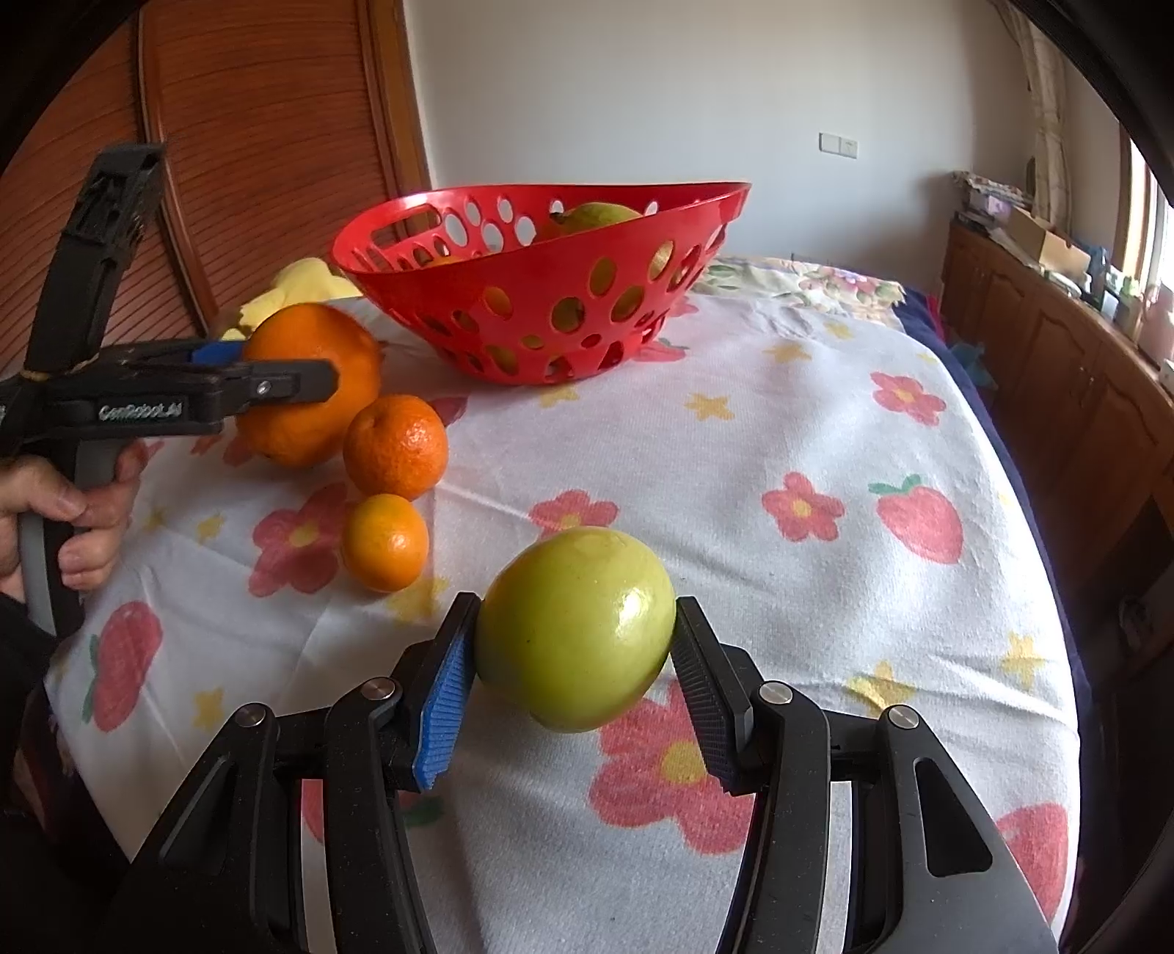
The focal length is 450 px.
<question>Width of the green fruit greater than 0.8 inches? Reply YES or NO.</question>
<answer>YES.</answer>
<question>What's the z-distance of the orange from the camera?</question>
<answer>The depth is 7.2 inches.</answer>
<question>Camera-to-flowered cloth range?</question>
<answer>It's 8.2 inches away.</answer>
